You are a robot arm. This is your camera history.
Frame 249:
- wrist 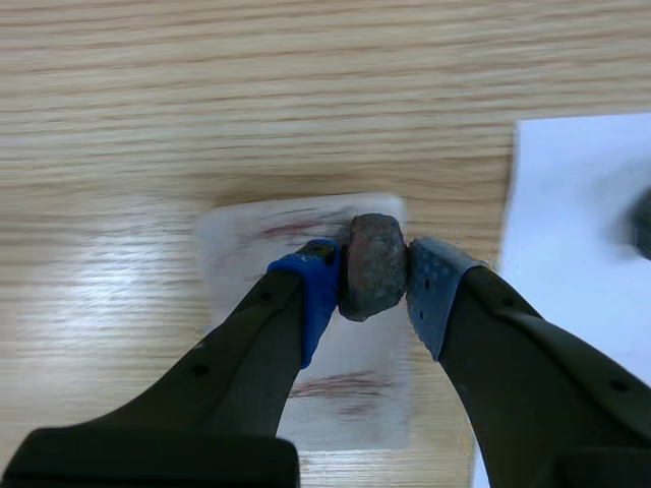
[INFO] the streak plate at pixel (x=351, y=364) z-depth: 133 mm.
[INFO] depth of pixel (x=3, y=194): 128 mm.
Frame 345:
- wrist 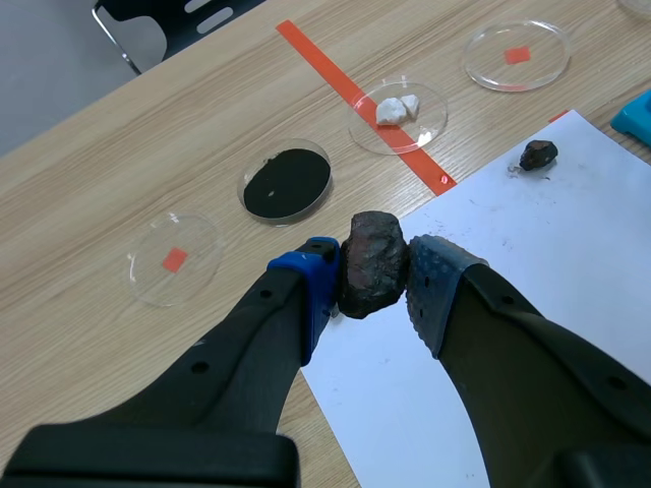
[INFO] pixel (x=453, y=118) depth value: 357 mm.
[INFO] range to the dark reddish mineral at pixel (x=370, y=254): 124 mm.
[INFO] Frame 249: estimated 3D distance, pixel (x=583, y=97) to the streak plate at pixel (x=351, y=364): 104 mm.
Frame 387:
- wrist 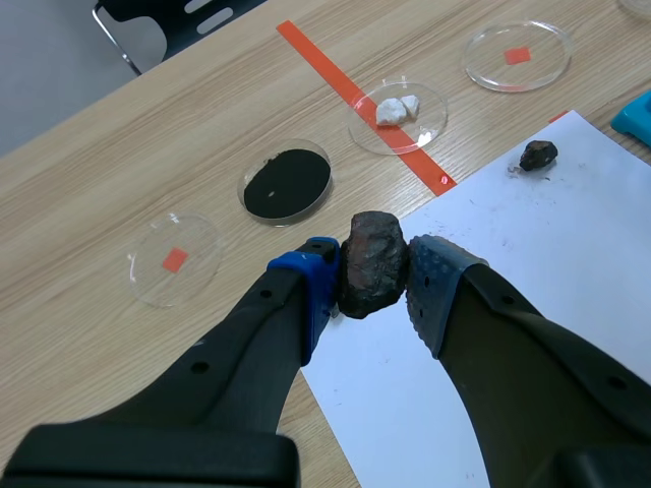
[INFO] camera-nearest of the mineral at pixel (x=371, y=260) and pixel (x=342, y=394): The mineral at pixel (x=371, y=260).
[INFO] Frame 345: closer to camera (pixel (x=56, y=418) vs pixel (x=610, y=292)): Pixel (x=610, y=292).
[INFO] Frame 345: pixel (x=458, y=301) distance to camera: 106 mm.
